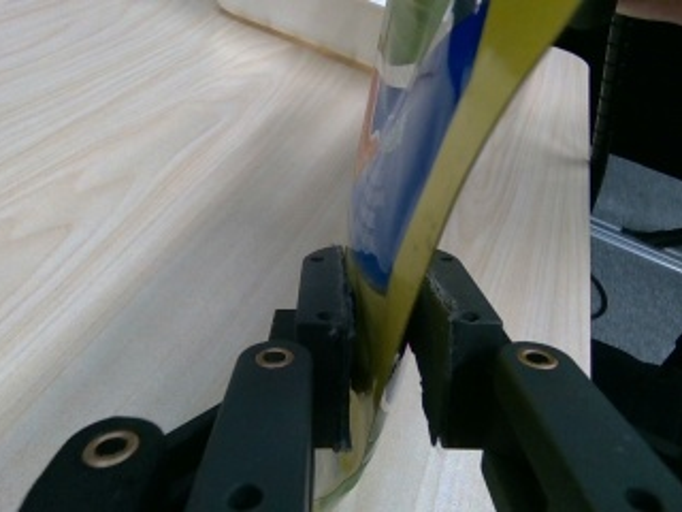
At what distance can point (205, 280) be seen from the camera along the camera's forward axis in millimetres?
198

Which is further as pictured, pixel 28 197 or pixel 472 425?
pixel 28 197

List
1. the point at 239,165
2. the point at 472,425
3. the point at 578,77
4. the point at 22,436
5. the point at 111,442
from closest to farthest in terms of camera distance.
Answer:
the point at 111,442 < the point at 472,425 < the point at 22,436 < the point at 239,165 < the point at 578,77

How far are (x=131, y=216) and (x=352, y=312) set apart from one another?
160 mm

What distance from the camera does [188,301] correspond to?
0.621ft

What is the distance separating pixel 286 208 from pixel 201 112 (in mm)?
94

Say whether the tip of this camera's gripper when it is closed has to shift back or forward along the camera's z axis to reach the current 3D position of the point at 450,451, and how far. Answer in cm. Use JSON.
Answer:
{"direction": "forward", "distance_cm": 5.5}

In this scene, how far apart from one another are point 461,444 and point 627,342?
123.6 cm

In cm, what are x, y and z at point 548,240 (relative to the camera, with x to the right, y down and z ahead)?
(11.8, -0.9, 26.3)

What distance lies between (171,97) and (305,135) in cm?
8.6

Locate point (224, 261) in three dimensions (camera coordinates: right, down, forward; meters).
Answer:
(-0.052, 0.002, 0.207)

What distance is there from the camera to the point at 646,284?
1.260m

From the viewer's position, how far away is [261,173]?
25.1 centimetres

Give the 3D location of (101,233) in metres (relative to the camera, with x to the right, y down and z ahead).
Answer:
(-0.106, -0.010, 0.203)

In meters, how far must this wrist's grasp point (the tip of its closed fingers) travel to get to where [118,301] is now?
0.119

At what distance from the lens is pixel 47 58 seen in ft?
0.934

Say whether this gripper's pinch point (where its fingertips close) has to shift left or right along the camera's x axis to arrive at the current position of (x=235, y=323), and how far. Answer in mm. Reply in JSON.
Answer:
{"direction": "left", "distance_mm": 51}

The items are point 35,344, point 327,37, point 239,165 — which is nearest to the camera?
point 35,344

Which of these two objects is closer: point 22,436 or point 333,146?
point 22,436

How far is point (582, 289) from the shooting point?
240 mm

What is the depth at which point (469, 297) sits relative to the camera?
8.5cm

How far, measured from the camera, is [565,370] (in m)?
0.070

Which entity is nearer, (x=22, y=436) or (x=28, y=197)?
(x=22, y=436)

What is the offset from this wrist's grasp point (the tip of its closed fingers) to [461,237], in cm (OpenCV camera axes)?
(5.6, -1.7, 13.5)

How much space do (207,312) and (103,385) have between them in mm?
46

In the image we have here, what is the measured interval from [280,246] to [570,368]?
0.164 meters

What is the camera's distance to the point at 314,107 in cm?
30.6
